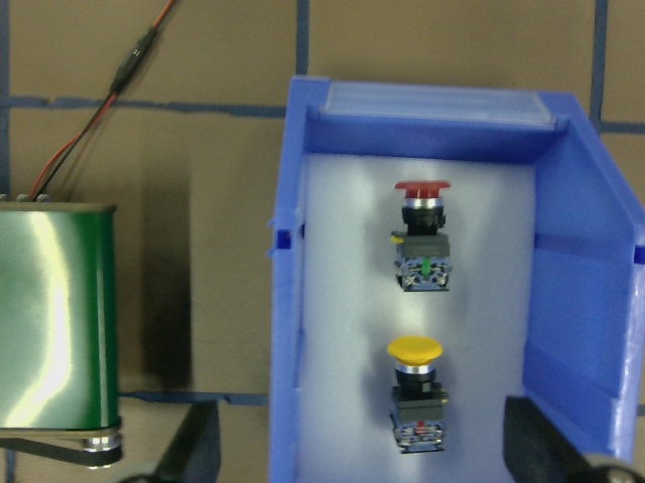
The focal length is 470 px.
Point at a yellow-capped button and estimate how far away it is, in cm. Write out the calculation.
Pixel: (410, 349)
Edge pixels: (388, 351), (441, 351)
Apparent size = 441 − 388 = 53 px
Real size ≈ 3.9 cm
Distance from the camera = focal length × real size / apparent size = 470 × 3.9 / 53 = 34.6 cm
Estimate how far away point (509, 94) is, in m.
0.35
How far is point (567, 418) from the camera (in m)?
0.32
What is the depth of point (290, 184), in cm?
26.8
